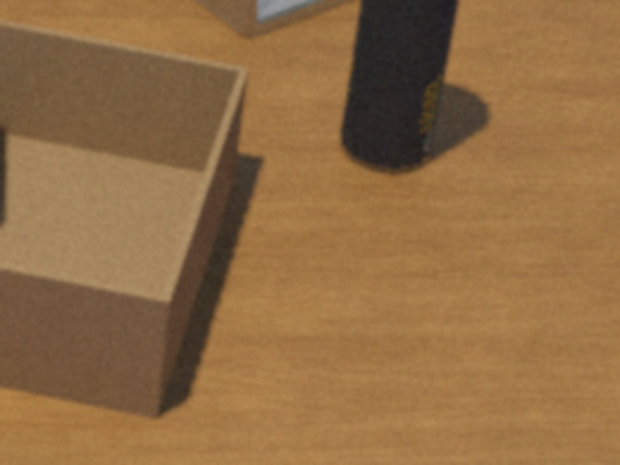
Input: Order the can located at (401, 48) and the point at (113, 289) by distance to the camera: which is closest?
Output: point at (113, 289)
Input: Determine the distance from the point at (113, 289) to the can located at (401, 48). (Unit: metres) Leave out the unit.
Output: 0.25
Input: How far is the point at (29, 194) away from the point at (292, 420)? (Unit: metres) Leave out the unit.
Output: 0.21
